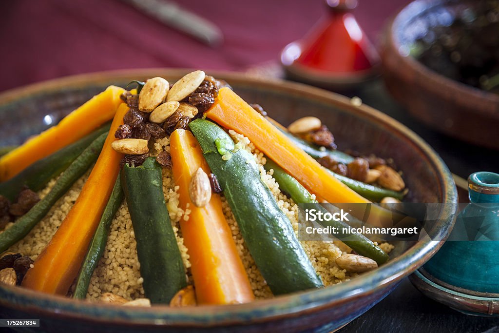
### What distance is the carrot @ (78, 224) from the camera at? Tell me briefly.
The carrot @ (78, 224) appears at a camera distance of 41.3 cm.

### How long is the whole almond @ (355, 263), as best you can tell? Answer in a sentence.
In the real world, the longest dimension of the whole almond @ (355, 263) is about 2.3 cm.

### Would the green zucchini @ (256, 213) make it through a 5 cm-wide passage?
Yep

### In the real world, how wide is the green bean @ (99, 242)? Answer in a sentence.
From the image, the width of the green bean @ (99, 242) is estimated at 0.7 cm.

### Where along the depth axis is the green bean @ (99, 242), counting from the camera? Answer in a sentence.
Judging by eye, the green bean @ (99, 242) is 40.6 cm from the camera.

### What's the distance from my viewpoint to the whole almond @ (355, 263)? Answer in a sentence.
In camera coordinates, the whole almond @ (355, 263) has a depth of 41.6 cm.

